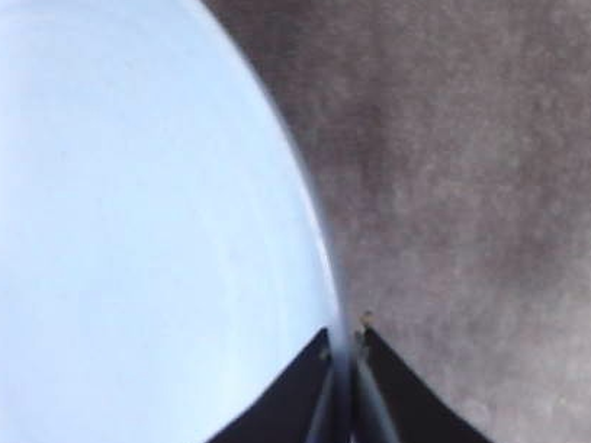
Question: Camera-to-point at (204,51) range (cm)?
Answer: 14.6

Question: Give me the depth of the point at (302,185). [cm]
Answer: 12.3

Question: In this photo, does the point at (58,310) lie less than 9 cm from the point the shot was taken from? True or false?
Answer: False

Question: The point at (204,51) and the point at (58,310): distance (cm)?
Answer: 8.8

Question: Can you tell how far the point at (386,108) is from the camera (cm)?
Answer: 24.3

